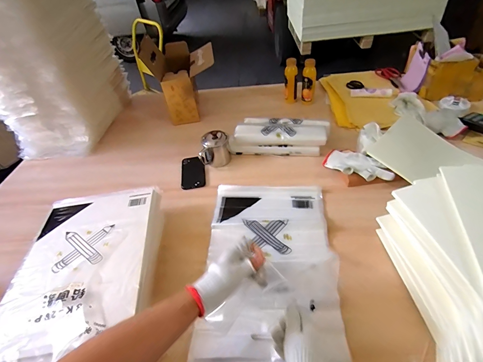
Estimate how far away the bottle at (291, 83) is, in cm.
115.3
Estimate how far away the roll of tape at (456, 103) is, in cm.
102.6
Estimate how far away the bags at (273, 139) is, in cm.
96.0
